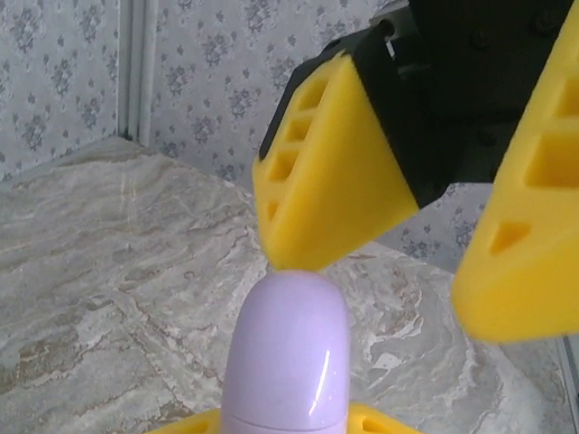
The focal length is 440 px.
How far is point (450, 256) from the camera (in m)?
0.685
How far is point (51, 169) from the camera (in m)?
0.591
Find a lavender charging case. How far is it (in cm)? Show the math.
Location: (284, 393)
Opposite edges: (222, 400), (348, 410)
Size in the image = √((348 - 222)² + (410 - 400)²) = 126 px
Real size ≈ 1.7 cm
Distance from the camera = focal length × real size / size in the image = 440 × 1.7 / 126 = 5.9 cm
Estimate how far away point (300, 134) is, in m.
0.125
